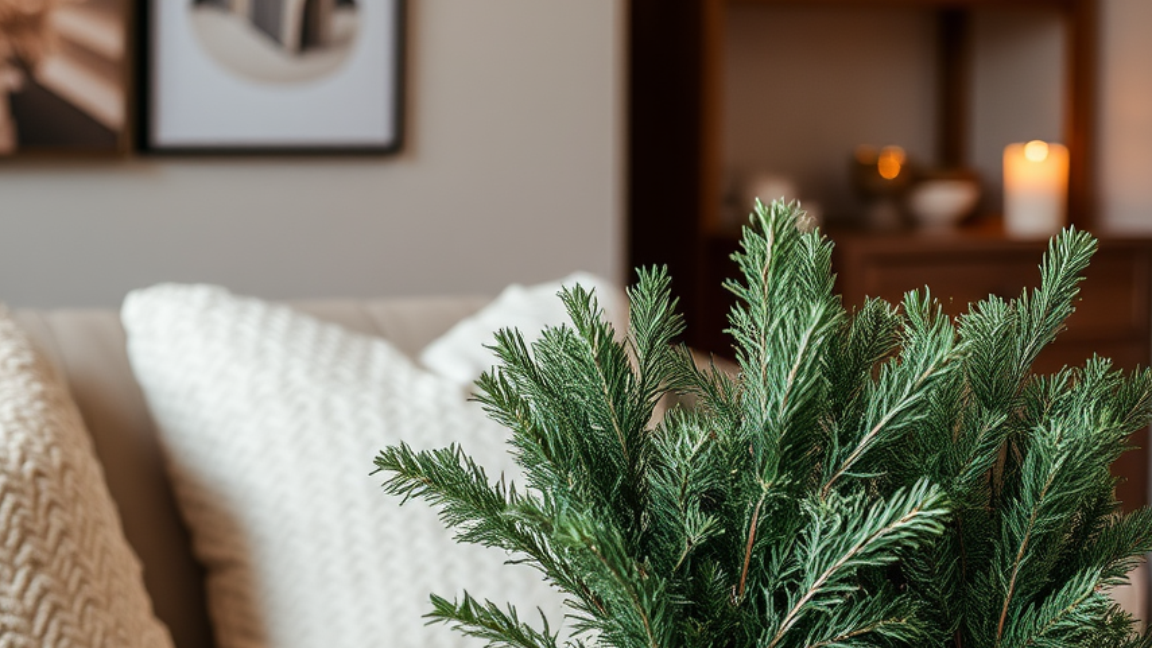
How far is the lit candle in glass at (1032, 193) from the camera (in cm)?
472.7
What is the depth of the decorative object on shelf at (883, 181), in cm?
483.2
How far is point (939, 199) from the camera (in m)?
4.816
